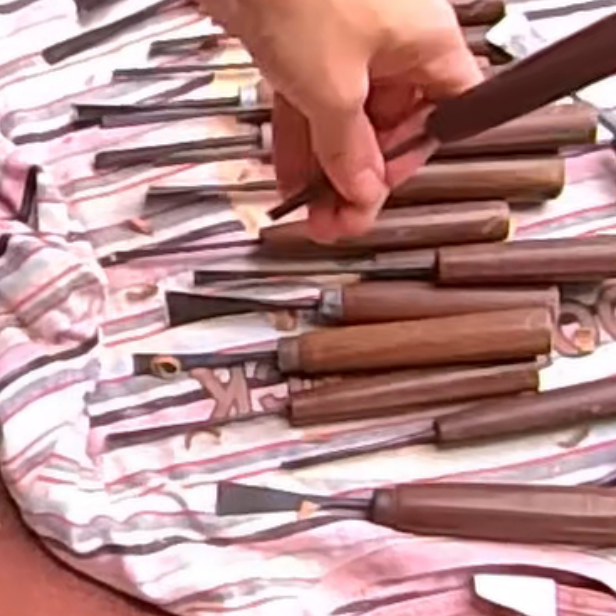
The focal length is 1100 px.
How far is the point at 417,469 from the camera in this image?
0.492m

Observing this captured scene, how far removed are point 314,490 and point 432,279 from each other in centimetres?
10.7

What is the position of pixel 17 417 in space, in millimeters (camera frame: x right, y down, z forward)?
(-119, 45, 444)

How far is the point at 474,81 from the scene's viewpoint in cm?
37.6

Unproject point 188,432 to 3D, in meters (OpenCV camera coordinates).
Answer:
(-0.053, 0.056, 0.491)

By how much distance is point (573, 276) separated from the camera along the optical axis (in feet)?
1.625

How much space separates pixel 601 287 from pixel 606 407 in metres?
0.060

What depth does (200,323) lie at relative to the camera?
0.504 metres

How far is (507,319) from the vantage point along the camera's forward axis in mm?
481

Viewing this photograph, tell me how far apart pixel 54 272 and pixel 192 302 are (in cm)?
6.7

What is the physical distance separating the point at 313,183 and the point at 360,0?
0.084 m

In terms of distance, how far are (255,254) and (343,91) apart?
6.78 inches

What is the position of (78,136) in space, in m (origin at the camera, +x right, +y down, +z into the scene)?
(-0.112, -0.083, 0.525)

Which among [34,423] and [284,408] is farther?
[284,408]

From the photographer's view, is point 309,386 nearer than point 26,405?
No

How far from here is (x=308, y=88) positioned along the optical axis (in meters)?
0.348

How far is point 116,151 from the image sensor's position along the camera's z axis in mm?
525

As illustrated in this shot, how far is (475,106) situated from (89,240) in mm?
209

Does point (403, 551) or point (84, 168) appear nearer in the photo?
point (403, 551)

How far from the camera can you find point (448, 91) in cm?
37.7

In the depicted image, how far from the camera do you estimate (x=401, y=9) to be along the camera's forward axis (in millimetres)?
348
